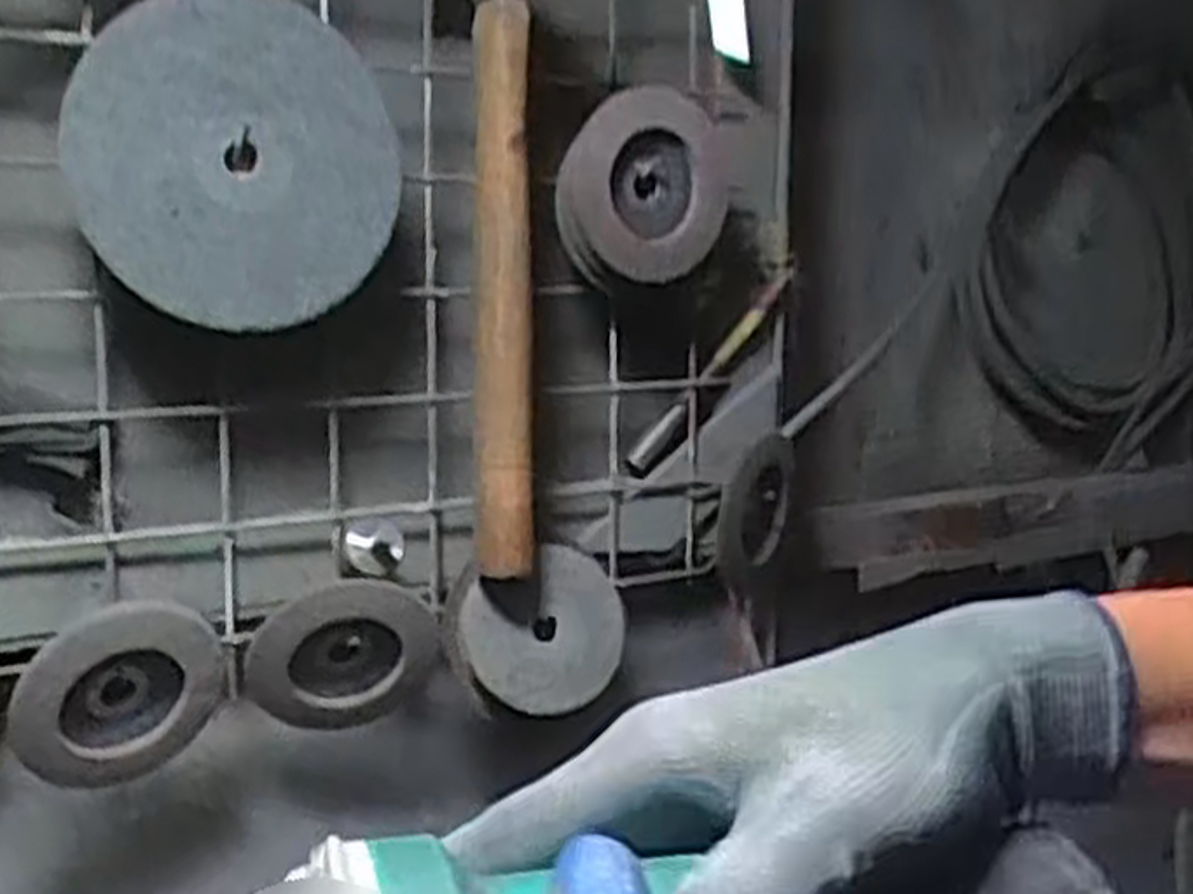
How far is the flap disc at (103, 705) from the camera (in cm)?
59.6
